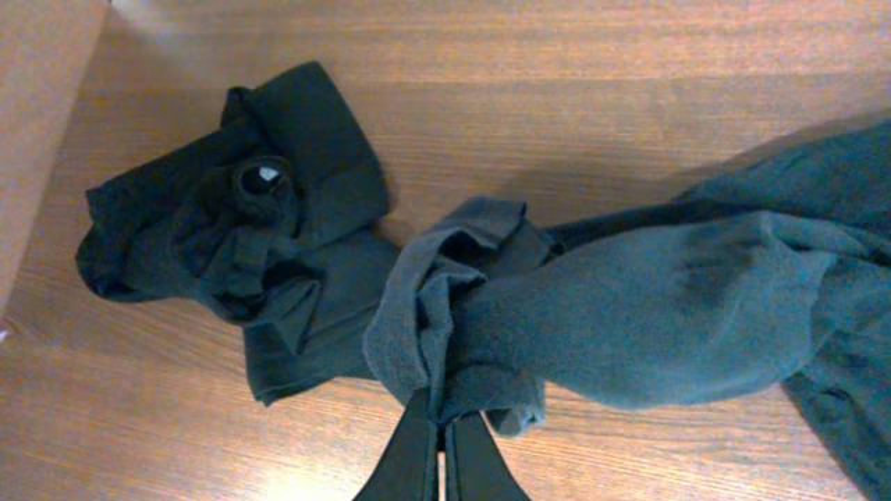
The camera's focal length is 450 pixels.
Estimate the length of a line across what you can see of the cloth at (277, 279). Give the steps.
Actual size ≈ 23.2 cm
Edge pixels: (184, 147), (344, 373)
Size in the image = √((344 - 184)² + (373 - 147)²) = 277 px
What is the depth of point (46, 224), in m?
0.470
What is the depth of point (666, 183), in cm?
32.9
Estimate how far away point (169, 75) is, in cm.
48.1
